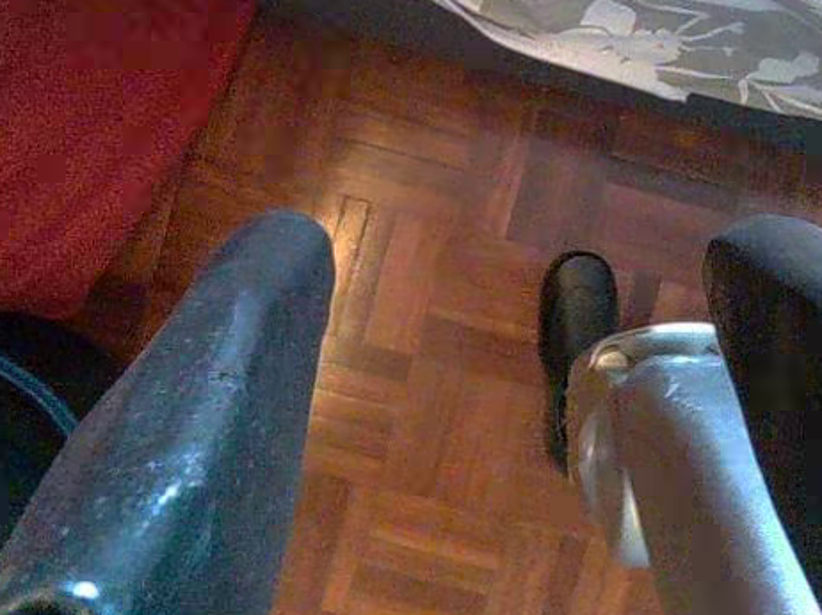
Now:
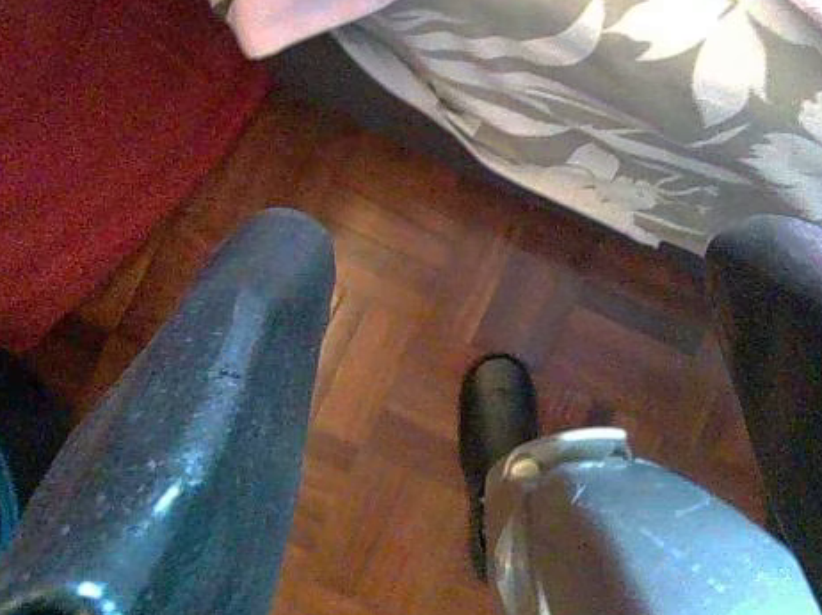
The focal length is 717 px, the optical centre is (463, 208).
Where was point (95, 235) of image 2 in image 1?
[111, 188]
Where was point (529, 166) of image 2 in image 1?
[540, 35]
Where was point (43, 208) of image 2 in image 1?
[53, 167]
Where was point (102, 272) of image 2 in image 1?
[126, 226]
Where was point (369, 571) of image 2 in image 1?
[444, 470]
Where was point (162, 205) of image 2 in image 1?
[172, 148]
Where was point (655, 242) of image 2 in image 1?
[683, 96]
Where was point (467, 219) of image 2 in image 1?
[481, 113]
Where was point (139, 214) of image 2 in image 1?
[151, 160]
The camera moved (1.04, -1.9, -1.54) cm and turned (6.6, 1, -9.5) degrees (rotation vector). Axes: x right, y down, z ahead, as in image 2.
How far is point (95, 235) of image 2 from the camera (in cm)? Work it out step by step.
Match in image 1: (111, 188)
Lens distortion: small
Without the rotation = (111, 188) rotated by (-6.6, -1, 9.5) degrees = (97, 211)
Shift in y = 211 - 235 = -24 px
Pixels from centre = 211 - 208 = 3 px
Depth = (focal length * move down - pixels from centre * move ahead) / shift = (717 * (-1.9) - 3 * (-1.54)) / (-24) = (-1362.3 - (-4.62)) / (-24) = -1357.68 / (-24) = 56.6 cm
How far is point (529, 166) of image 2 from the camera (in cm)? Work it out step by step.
Match in image 1: (540, 35)
Lens distortion: small
Without the rotation = (540, 35) rotated by (-6.6, -1, 9.5) degrees = (546, 134)
Shift in y = 134 - 166 = -32 px
Pixels from centre = 134 - 208 = -74 px
Depth = (focal length * move down - pixels from centre * move ahead) / shift = (717 * (-1.9) - (-74) * (-1.54)) / (-32) = (-1362.3 - 113.96) / (-32) = -1476.26 / (-32) = 46.1 cm
